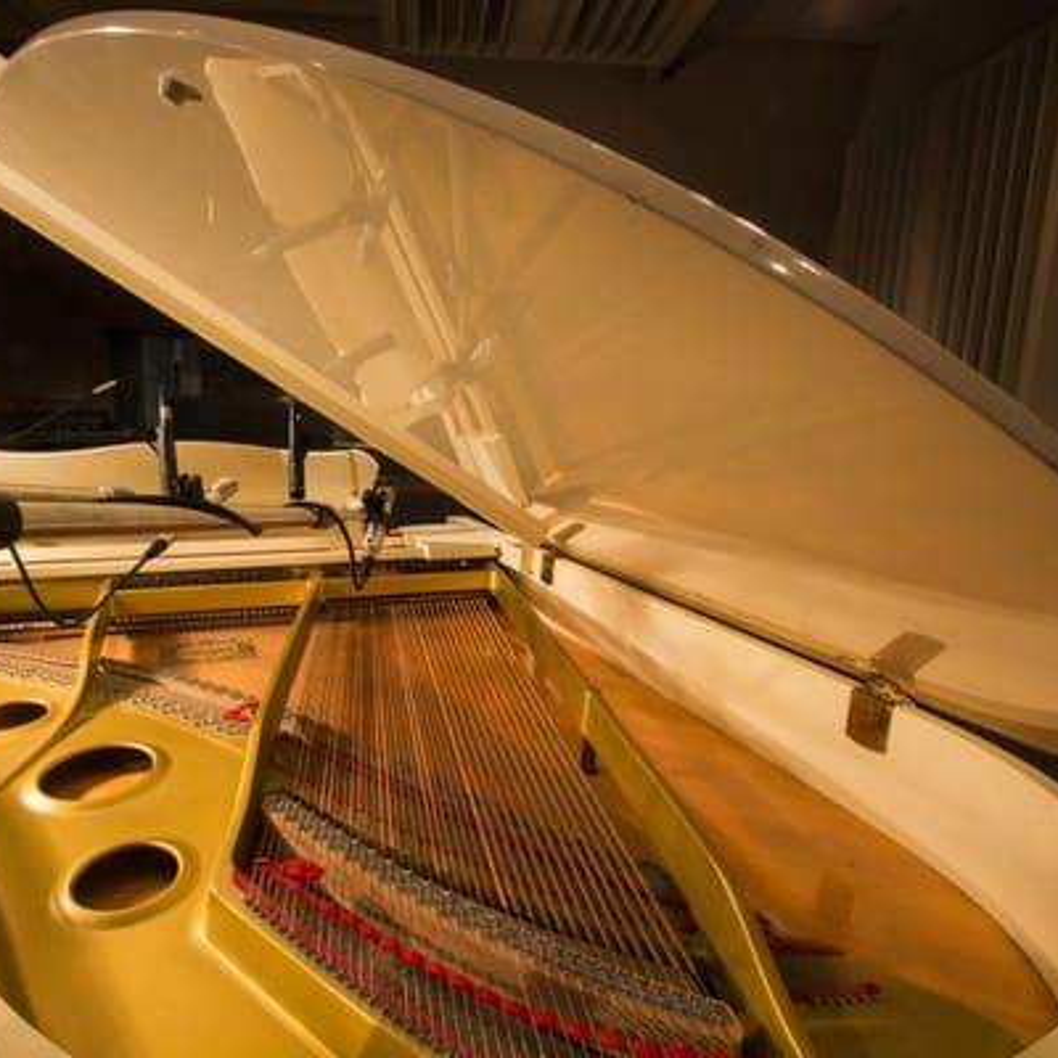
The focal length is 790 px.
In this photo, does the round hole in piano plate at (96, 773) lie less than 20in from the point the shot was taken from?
no
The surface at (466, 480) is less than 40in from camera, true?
yes
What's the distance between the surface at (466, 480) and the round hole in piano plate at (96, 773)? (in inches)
approx. 15.8in
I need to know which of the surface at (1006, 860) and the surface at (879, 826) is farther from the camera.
the surface at (879, 826)
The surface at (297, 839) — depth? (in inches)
approx. 20.5in
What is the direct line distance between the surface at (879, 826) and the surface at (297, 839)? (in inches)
approx. 16.0in
